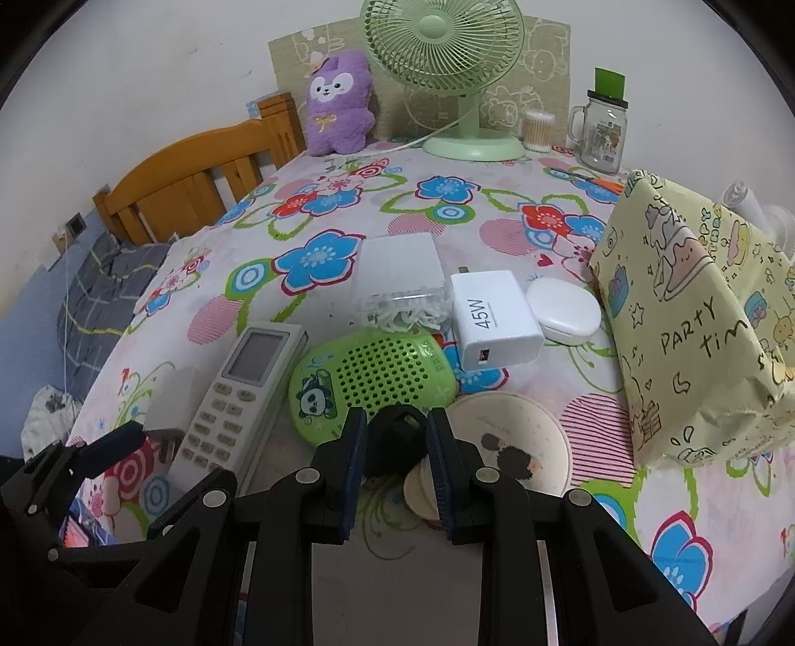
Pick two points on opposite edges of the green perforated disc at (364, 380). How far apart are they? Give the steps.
Real size ≈ 9.0 cm
Edge pixels: (289, 403), (444, 356)
Apparent size = √((444 − 289)² + (403 − 356)²) = 162 px
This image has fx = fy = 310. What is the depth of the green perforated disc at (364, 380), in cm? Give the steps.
Depth = focal length × real size ÷ apparent size = 310 × 9.0 ÷ 162 = 17.2 cm
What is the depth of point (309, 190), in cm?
37.3
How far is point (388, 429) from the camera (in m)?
0.136
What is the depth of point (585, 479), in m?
0.120
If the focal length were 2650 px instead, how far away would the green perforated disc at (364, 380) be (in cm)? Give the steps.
Depth = focal length × real size ÷ apparent size = 2650 × 9.0 ÷ 162 = 147.2 cm
